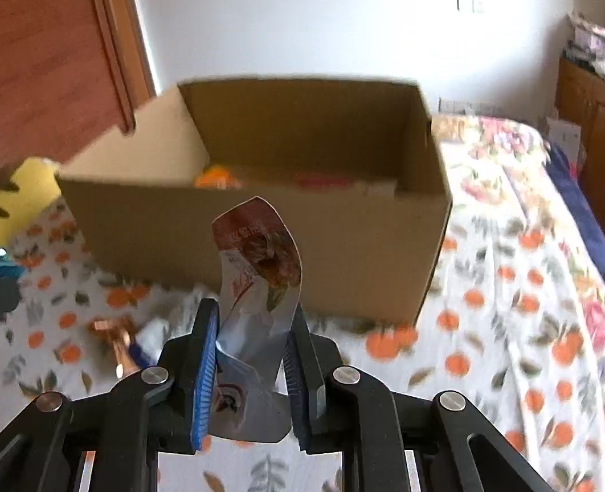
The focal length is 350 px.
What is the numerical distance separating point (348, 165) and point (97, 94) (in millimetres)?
953

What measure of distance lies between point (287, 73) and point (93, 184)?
1890 mm

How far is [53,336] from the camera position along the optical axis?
0.262m

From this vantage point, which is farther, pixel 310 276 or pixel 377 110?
pixel 377 110

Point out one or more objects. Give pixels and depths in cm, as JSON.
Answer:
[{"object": "open cardboard box", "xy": [352, 244], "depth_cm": 22.0}, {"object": "red-and-white snack pouch", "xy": [257, 274], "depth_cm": 10.8}]

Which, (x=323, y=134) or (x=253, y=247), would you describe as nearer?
(x=253, y=247)

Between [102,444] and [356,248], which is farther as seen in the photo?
[356,248]

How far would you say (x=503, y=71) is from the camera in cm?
157.4

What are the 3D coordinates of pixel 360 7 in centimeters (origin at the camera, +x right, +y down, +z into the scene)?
(35.8, -123.6, 153.0)

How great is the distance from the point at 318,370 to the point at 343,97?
0.360 m

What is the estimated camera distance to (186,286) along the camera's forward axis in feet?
0.984

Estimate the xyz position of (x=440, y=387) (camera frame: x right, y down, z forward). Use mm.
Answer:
(103, 103, 230)

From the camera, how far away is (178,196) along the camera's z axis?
8.66 inches

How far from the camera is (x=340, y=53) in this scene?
172.9cm

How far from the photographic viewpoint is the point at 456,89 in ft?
5.658

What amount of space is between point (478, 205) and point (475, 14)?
4.435ft

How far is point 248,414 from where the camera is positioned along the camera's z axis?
0.102 m

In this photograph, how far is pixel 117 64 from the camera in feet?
3.176
